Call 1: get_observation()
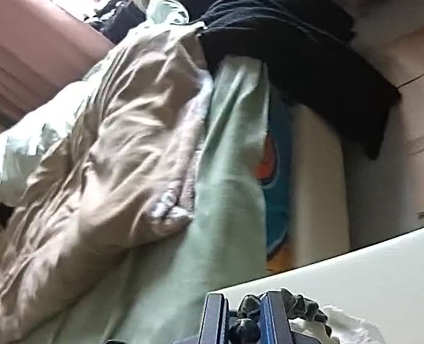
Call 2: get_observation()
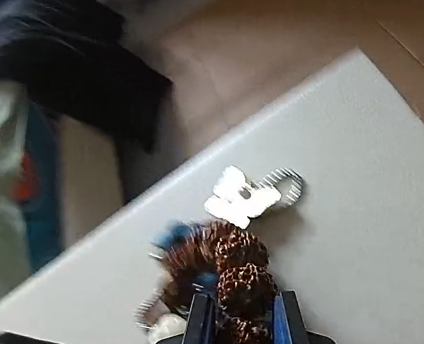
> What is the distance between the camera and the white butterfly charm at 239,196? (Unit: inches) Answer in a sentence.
From the lens, the white butterfly charm at 239,196 is about 8.7 in away.
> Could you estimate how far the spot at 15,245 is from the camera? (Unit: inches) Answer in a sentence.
The distance between the camera and the spot at 15,245 comes out to 19.5 in.
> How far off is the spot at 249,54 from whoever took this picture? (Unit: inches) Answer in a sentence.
The estimated depth of the spot at 249,54 from the camera is 38.7 in.
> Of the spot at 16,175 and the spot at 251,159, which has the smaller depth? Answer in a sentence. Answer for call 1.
Of the spot at 16,175 and the spot at 251,159, the camera is closer to the spot at 251,159.
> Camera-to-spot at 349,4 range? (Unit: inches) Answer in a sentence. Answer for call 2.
Seen from the camera, the spot at 349,4 lies at a depth of 34.0 in.
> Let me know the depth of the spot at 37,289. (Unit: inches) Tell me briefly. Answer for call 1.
The scene depth at the spot at 37,289 is 26.8 in.
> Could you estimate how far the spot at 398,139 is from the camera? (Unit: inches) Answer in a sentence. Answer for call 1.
The range from the camera to the spot at 398,139 is 36.2 in.
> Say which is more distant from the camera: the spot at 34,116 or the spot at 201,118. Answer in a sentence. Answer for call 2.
Of the pair the spot at 34,116 and the spot at 201,118, the one farther out is the spot at 201,118.
